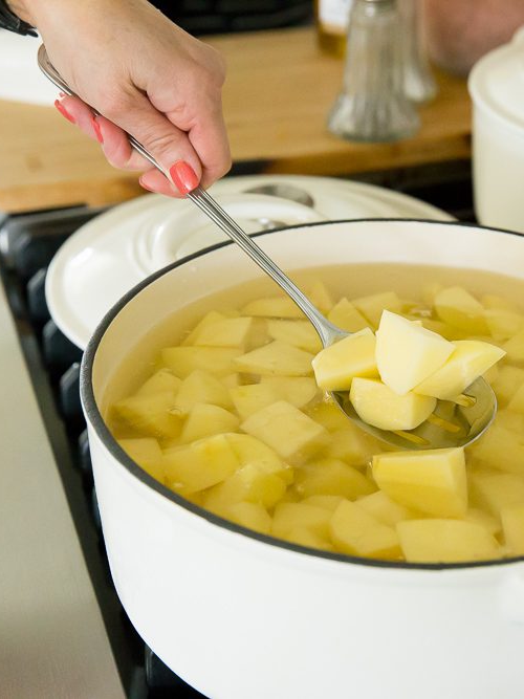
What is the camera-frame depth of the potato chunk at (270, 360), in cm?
56.4
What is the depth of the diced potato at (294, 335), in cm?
59.4
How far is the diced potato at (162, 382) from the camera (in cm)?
54.2
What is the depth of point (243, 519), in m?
0.447
